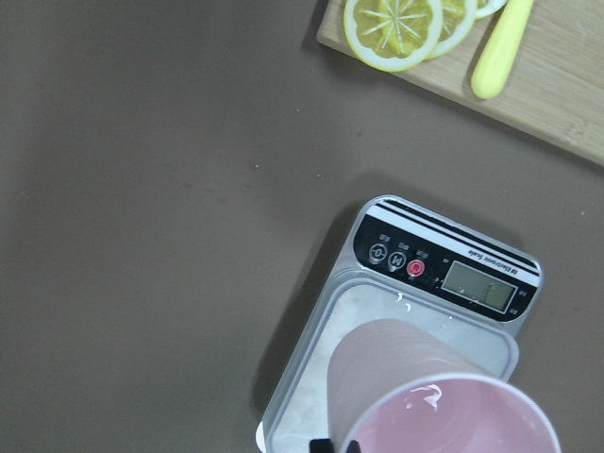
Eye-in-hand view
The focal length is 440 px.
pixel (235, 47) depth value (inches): 10.8
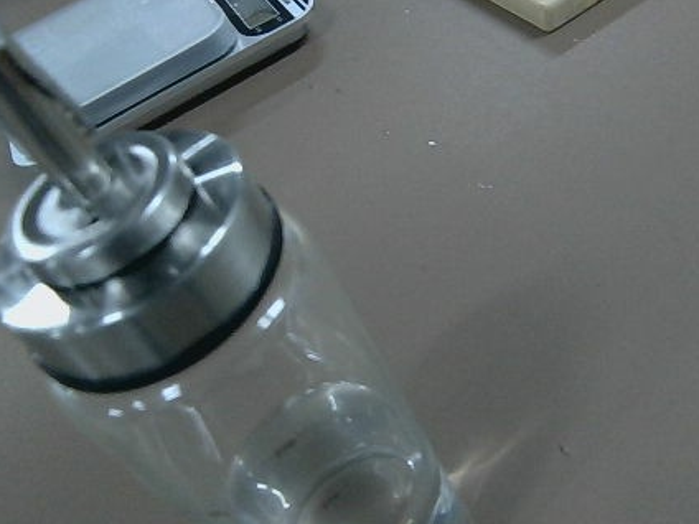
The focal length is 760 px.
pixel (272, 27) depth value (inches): 18.3
